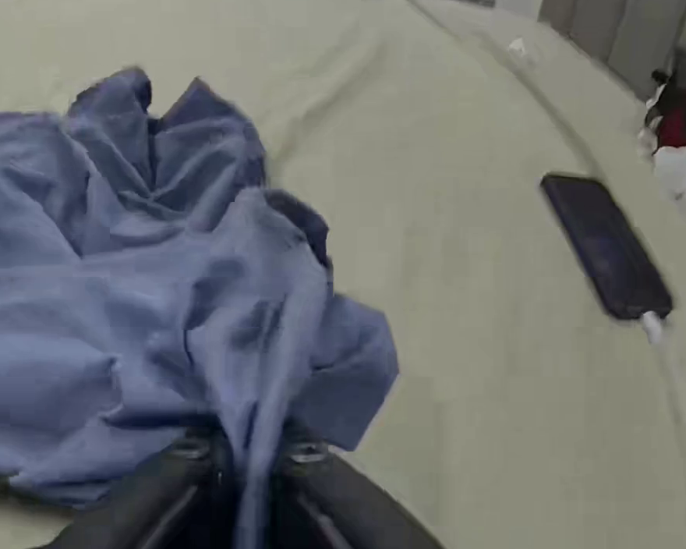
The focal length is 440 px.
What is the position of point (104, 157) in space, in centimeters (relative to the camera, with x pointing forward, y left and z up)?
(26.3, 16.0, 7.8)

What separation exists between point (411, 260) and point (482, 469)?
14.0 centimetres

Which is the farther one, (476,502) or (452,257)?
(452,257)

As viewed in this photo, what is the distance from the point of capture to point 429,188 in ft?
1.147

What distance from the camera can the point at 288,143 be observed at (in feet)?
1.171

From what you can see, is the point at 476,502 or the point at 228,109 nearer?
the point at 476,502

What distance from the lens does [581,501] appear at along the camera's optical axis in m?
0.203

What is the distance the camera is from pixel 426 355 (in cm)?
24.6

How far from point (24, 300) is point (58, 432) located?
7.4 cm

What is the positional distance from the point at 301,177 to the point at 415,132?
0.144m

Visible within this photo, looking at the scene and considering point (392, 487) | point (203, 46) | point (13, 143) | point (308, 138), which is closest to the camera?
point (392, 487)

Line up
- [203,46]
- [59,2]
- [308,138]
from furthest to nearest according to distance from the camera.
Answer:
[59,2]
[203,46]
[308,138]

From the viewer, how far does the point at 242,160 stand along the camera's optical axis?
0.285 meters

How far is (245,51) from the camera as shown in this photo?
485 millimetres

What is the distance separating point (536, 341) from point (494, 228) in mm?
101

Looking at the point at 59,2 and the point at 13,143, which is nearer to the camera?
the point at 13,143

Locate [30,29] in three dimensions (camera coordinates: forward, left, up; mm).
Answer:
(481, 461, 369)

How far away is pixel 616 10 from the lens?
0.681 metres

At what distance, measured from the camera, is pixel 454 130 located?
1.397ft

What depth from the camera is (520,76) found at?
1.916 feet

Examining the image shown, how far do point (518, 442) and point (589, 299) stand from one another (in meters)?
0.138

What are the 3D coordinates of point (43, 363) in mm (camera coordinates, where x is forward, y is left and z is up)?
(146, 116, -39)

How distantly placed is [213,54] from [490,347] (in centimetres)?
43.7
